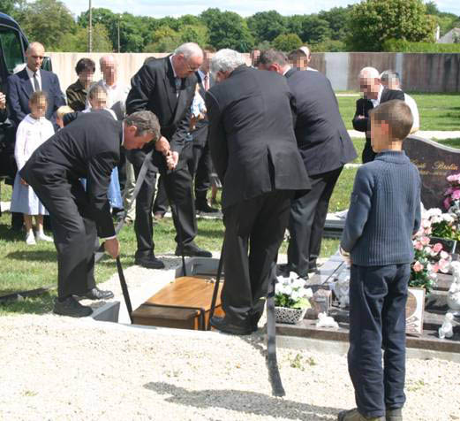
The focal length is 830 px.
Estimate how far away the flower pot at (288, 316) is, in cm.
572.7
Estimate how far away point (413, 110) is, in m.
8.539
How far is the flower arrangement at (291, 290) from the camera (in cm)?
579.3
